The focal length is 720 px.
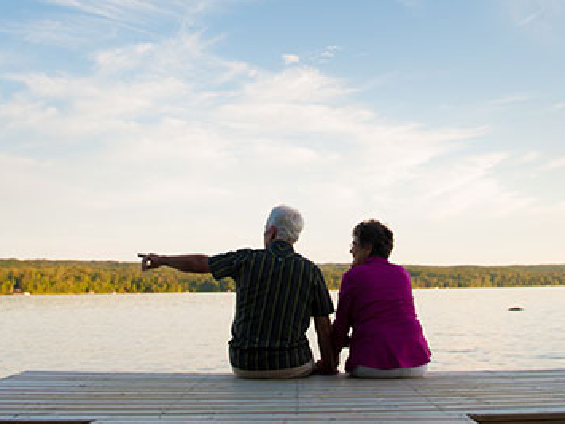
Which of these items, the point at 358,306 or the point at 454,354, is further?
the point at 454,354

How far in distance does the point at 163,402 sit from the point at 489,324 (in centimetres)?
4172

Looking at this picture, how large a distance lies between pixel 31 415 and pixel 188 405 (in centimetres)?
112

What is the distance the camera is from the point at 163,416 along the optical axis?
4971 millimetres

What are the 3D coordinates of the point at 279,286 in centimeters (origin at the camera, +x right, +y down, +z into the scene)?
(-2, 62, 603)

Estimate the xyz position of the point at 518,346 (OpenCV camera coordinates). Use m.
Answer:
(9.34, 5.34, 28.23)

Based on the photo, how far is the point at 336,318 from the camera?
653 centimetres

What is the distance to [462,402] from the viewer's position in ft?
17.3

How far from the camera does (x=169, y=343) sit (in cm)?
3243

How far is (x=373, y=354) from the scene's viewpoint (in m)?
6.41

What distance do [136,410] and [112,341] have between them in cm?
3084

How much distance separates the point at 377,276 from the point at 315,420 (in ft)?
6.47

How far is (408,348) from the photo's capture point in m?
6.45

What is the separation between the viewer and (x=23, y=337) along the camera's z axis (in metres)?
38.5

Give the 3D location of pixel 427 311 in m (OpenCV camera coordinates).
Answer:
(13.17, 9.06, 65.00)

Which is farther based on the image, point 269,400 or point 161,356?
point 161,356

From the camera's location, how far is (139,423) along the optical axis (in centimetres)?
470

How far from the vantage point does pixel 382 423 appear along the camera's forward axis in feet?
14.7

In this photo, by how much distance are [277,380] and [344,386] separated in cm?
71

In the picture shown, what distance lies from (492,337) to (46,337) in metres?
23.1

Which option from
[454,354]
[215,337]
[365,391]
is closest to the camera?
[365,391]

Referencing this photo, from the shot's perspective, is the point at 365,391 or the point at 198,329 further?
the point at 198,329

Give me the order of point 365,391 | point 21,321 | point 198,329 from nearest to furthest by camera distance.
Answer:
point 365,391, point 198,329, point 21,321
